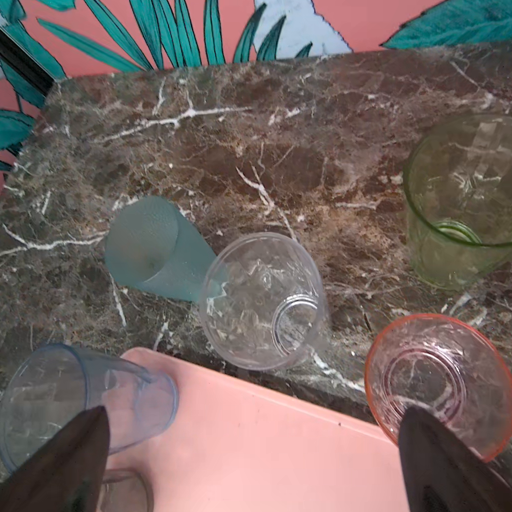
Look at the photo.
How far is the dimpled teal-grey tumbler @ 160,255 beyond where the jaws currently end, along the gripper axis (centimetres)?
18.9 cm
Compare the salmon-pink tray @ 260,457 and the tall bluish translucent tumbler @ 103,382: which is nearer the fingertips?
the tall bluish translucent tumbler
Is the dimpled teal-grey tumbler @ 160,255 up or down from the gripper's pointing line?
down
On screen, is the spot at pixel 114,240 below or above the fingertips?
above
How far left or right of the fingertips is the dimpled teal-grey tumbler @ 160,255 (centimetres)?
left: 7.4 cm
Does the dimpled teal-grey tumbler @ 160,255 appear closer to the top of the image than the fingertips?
yes
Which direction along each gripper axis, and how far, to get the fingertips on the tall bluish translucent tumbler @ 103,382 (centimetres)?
left: 10.8 cm, down: 11.8 cm, forward: 11.9 cm
